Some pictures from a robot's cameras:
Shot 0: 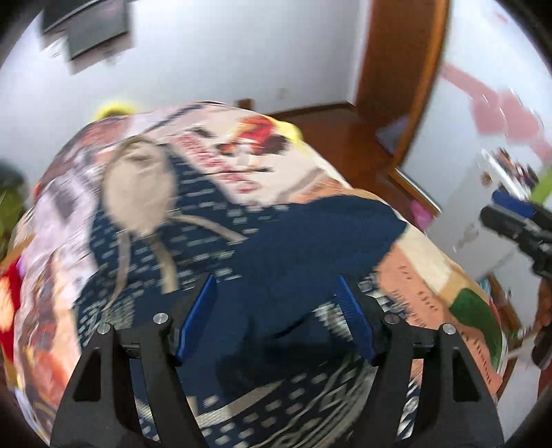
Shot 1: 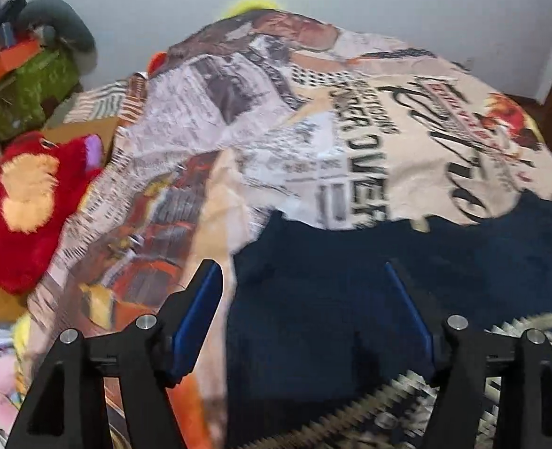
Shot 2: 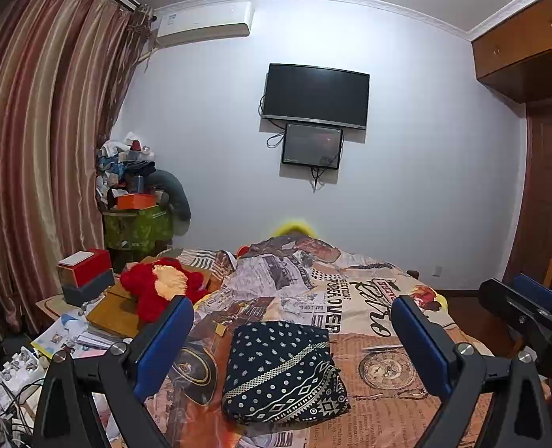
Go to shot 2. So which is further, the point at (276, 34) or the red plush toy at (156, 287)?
point at (276, 34)
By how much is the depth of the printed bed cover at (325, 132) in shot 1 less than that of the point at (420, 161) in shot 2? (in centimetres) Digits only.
121.9
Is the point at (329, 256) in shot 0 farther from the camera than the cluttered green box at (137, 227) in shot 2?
no
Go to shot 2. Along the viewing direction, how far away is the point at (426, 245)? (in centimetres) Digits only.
171.3
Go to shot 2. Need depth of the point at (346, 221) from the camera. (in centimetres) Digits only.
175.3
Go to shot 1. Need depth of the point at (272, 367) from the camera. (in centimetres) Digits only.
20.2
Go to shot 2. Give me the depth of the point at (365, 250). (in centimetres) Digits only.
178.8
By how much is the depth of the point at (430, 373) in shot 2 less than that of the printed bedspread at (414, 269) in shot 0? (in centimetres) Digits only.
16.8
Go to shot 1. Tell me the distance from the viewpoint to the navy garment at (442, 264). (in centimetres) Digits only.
24.9
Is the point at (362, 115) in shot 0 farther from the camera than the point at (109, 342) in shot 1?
yes
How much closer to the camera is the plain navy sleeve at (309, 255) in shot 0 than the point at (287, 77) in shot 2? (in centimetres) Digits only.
124.5
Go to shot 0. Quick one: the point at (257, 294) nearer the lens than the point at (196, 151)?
yes
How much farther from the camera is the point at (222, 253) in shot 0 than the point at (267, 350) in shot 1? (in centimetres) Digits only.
5.0
